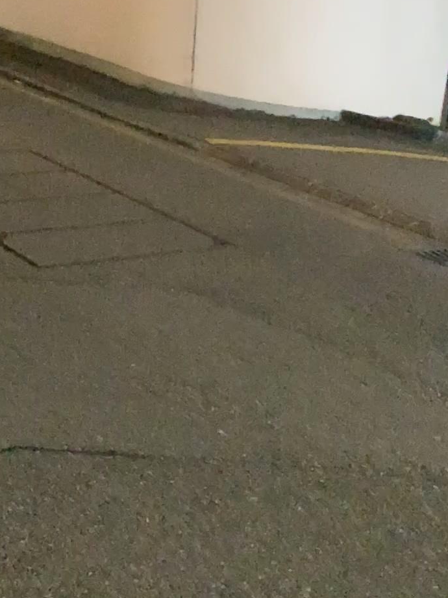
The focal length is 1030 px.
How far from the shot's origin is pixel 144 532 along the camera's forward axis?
2.81 m

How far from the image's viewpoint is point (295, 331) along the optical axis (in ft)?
14.4

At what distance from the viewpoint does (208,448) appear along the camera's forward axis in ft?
10.9

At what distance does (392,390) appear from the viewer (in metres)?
3.95

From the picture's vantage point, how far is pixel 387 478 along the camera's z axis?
3282 mm

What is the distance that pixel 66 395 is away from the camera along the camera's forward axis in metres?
3.56

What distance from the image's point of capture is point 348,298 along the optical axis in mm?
4917

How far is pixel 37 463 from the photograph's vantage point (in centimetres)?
309
